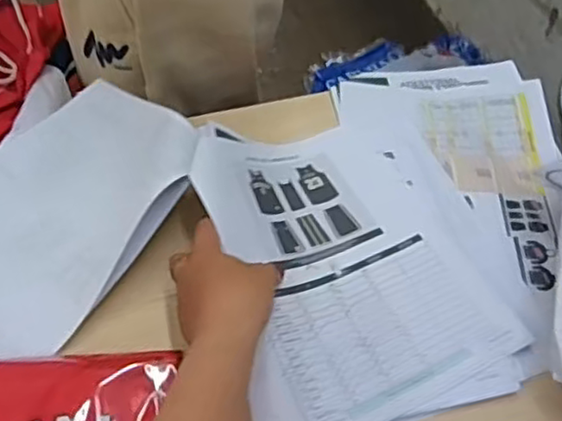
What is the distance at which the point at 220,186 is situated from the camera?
0.572m

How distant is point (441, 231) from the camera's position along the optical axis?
23.57 inches

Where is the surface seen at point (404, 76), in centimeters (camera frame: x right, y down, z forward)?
(14.0, -15.2, 75.2)

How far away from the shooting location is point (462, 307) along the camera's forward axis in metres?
0.555

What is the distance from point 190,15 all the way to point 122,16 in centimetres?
7.9

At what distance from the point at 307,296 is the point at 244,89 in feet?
1.131

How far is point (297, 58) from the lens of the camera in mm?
1892

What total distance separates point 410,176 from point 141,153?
25.2 cm

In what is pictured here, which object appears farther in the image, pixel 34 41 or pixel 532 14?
pixel 532 14

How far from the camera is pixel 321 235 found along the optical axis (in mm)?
598

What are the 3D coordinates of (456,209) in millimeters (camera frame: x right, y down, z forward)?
(162, -1, 618)

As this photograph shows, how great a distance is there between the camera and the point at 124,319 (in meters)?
0.542

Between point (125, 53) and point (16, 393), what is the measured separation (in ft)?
1.379

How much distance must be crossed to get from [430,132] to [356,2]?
166.0 centimetres

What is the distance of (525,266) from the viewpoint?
1.937 feet

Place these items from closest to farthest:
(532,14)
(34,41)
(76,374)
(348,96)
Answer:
1. (76,374)
2. (348,96)
3. (34,41)
4. (532,14)

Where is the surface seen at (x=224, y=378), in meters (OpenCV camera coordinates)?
(-0.033, 0.098, 0.398)

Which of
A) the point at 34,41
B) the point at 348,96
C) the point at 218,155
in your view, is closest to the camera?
the point at 218,155

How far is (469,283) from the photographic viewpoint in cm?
56.9

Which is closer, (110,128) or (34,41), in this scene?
(110,128)

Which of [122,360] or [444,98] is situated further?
[444,98]

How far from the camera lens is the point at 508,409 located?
50.4 cm

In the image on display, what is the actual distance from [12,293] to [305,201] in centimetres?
26.2
